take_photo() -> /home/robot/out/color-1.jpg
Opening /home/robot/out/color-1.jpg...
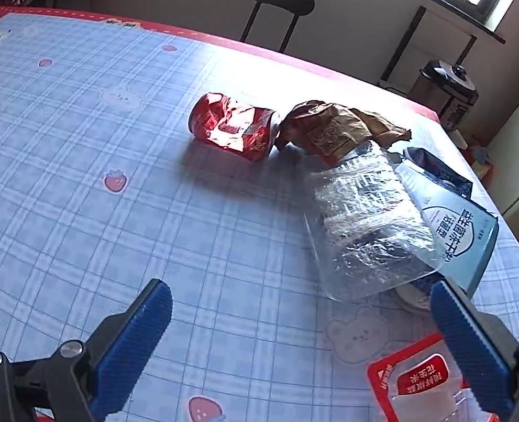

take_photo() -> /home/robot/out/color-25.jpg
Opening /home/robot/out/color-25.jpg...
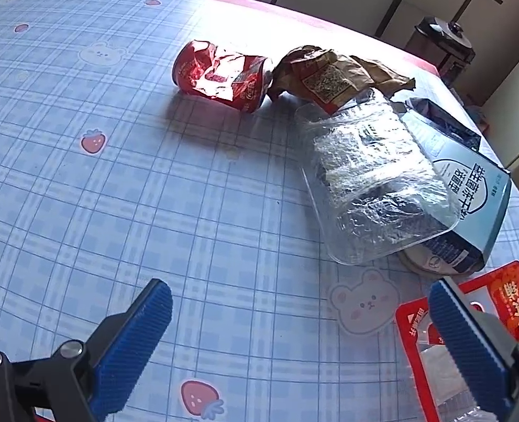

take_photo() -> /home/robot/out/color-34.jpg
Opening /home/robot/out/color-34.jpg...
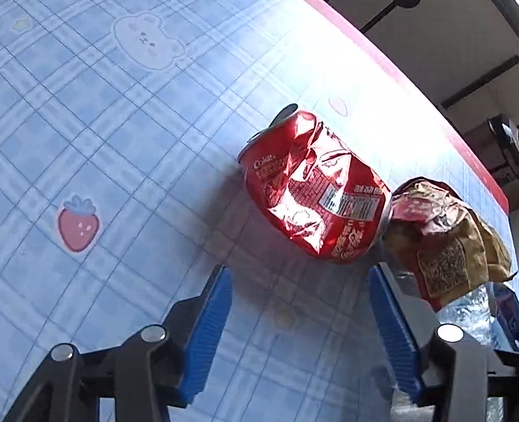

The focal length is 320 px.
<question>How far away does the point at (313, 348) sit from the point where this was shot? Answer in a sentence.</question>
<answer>The camera is 0.201 m from the point at (313, 348).</answer>
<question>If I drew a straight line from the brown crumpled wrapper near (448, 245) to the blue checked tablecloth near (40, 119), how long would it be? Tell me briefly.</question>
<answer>Just about 0.286 m.</answer>
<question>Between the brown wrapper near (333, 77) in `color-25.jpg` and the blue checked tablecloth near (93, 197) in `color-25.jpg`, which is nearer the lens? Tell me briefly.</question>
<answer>Should be the blue checked tablecloth.</answer>
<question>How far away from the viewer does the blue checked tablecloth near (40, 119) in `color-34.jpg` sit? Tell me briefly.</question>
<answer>Roughly 0.162 m from the viewpoint.</answer>
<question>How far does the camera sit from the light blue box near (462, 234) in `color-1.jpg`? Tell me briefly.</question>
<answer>Estimated at 0.278 m.</answer>
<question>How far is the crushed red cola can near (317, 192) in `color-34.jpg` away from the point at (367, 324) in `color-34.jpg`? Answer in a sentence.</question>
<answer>It comes to 0.114 m.</answer>
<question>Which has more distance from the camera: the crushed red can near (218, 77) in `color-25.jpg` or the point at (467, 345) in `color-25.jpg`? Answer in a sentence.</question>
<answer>That would be the crushed red can near (218, 77) in `color-25.jpg`.</answer>
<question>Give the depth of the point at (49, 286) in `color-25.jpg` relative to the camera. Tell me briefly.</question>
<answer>Looks like 0.199 m.</answer>
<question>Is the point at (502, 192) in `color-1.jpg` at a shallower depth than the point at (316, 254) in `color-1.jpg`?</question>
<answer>Nope.</answer>
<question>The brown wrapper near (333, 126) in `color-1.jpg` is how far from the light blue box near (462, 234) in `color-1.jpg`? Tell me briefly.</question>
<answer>Straight line: 0.182 m.</answer>
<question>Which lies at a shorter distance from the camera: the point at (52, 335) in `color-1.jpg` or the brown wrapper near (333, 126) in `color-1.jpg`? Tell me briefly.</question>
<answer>Going with the point at (52, 335) in `color-1.jpg`.</answer>
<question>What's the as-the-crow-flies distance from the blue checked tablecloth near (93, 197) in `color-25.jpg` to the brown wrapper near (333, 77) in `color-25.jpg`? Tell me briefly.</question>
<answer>Just about 0.250 m.</answer>
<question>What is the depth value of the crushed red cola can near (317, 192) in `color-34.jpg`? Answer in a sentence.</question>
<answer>That's 0.199 m.</answer>
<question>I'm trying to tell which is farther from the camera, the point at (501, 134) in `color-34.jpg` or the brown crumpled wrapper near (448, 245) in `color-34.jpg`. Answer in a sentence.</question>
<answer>The point at (501, 134) in `color-34.jpg` is the farther one.</answer>
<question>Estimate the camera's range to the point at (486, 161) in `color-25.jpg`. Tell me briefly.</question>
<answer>Roughly 0.268 m.</answer>
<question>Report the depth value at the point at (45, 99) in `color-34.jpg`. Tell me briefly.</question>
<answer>About 0.166 m from the camera.</answer>
